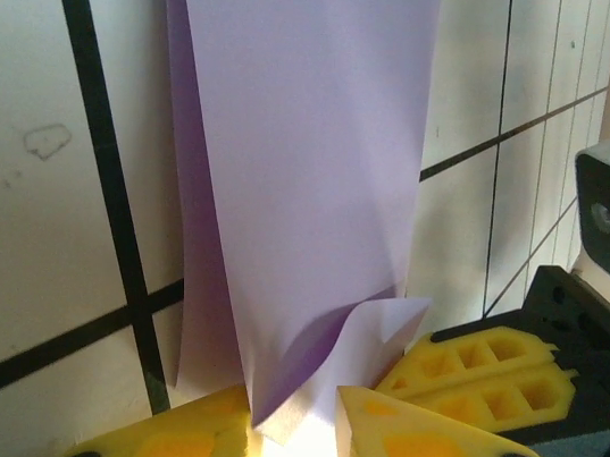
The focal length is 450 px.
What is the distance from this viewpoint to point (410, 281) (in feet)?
0.544

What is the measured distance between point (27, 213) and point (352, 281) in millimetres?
87

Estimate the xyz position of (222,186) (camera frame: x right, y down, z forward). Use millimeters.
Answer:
(-16, -8, 85)

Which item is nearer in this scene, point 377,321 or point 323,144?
point 323,144

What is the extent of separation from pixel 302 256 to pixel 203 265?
0.029 metres

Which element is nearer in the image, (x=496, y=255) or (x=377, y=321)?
(x=377, y=321)

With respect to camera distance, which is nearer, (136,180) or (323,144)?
(136,180)

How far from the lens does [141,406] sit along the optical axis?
0.079 m

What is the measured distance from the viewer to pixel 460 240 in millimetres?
202

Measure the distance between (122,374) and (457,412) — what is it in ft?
0.344

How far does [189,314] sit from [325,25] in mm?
71

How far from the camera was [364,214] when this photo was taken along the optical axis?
128 mm

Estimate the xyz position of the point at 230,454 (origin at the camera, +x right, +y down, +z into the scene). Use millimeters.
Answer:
(-11, 32, 63)

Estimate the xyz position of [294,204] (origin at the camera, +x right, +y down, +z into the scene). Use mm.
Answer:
(-2, -5, 102)

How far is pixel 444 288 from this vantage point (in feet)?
0.645

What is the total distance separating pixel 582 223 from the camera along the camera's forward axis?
0.497 ft

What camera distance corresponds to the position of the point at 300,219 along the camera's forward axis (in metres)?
0.105

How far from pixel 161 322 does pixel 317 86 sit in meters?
0.062

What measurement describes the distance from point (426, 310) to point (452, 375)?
0.031 m

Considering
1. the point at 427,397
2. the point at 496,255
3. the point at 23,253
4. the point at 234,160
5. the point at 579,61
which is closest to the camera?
the point at 23,253

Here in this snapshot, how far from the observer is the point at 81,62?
0.063 meters

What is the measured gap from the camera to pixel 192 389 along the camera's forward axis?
89mm

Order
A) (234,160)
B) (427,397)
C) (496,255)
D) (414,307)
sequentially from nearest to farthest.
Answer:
(234,160) < (427,397) < (414,307) < (496,255)
